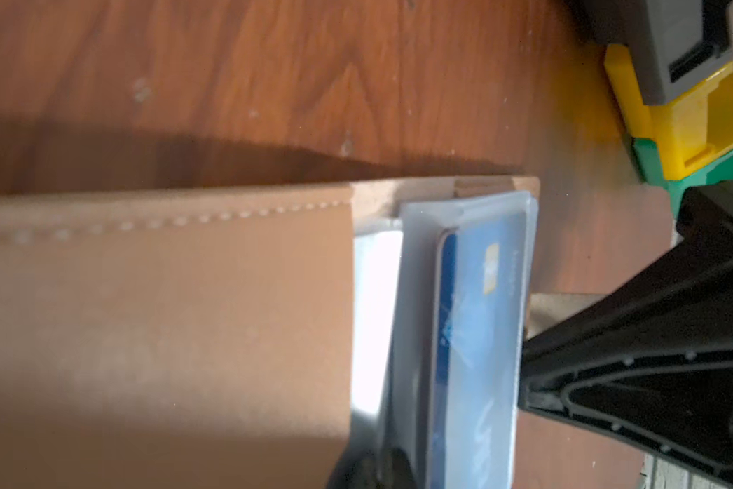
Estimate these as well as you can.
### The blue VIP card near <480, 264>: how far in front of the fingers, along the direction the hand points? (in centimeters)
approx. 3.8 centimeters

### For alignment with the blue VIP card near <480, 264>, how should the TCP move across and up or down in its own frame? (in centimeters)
2.6 centimeters right / 2.1 centimeters up

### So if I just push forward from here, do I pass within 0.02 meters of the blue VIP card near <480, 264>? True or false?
false

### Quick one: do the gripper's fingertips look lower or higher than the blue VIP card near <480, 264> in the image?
lower

